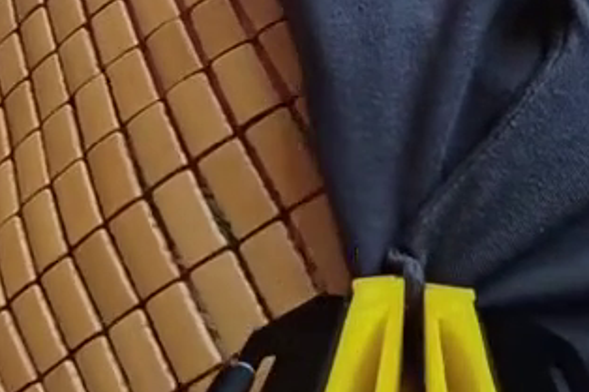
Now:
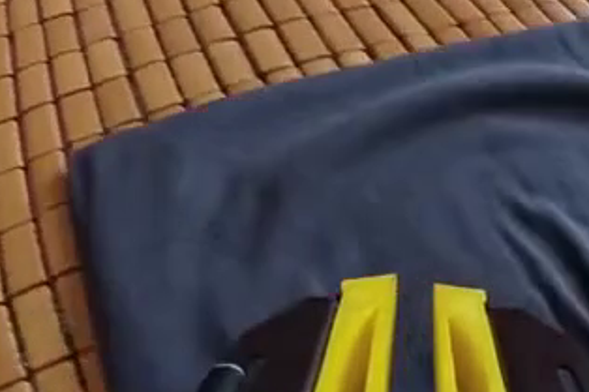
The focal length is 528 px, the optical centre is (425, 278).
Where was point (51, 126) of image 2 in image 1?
out of view
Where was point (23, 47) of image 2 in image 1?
out of view
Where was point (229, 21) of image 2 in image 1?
out of view
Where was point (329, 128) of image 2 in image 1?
out of view
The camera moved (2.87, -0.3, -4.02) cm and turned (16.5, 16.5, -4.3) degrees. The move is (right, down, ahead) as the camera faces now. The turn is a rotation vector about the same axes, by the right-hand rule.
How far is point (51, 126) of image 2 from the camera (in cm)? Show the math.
In image 1: out of view, so can't triangulate
Depth by eye ~ 25.4 cm
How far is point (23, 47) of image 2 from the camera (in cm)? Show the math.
In image 1: out of view, so can't triangulate
Depth by eye ~ 27.1 cm
